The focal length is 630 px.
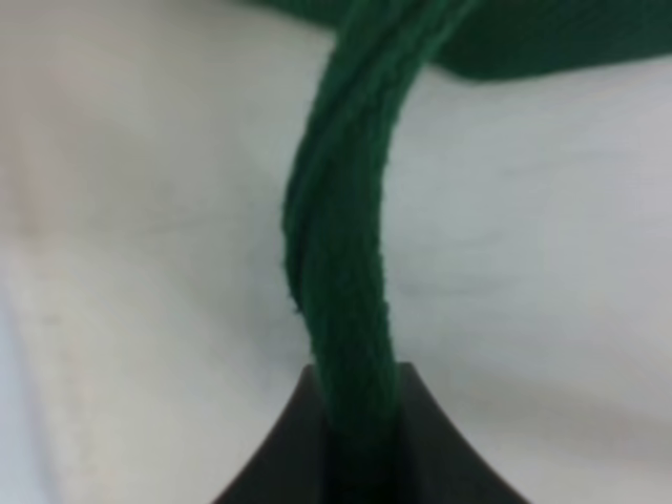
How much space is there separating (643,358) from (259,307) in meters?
0.137

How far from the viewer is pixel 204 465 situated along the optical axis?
0.836 ft

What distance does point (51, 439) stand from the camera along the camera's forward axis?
0.847 feet

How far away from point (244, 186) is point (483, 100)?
8.2cm

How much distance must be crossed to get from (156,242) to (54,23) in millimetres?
76

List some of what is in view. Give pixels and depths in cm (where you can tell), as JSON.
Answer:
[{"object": "bag cloth", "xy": [159, 210], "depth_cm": 21.9}, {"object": "strap", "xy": [341, 264]}]

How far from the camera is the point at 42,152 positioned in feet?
0.703

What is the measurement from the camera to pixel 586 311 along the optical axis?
222mm

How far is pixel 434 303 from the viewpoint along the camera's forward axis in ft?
0.737

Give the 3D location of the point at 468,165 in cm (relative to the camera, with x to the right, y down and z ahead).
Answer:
(4.1, -2.9, 20.6)

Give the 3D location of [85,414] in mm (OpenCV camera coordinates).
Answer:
(-101, 62, 252)

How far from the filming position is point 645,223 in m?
0.210

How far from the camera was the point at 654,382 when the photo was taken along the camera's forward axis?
9.05 inches

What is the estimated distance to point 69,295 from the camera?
23.3 centimetres

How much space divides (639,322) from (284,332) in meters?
0.125
